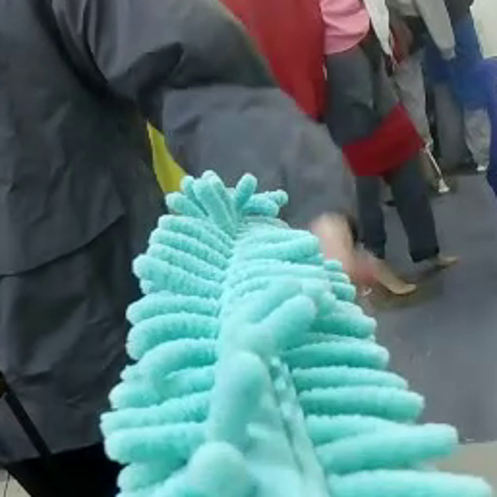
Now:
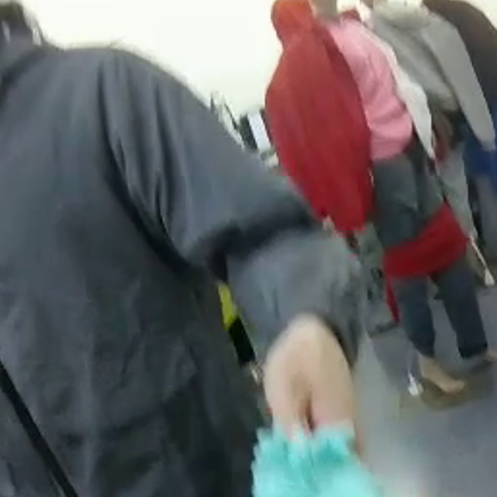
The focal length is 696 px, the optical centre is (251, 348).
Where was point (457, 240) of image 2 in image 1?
[412, 140]
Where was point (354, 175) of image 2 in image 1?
[307, 69]
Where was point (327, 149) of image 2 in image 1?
[281, 41]
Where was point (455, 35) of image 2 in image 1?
out of view
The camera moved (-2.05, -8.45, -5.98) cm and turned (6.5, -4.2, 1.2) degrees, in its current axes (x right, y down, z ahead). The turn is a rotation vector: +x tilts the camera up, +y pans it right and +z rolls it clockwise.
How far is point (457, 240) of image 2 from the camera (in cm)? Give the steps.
Match in image 1: (412, 140)
Lens distortion: too large to triangulate
Depth by eye ≈ 237.0 cm
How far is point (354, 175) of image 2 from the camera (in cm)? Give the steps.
Match in image 1: (307, 69)
Lens distortion: too large to triangulate
Depth by eye ≈ 219.4 cm
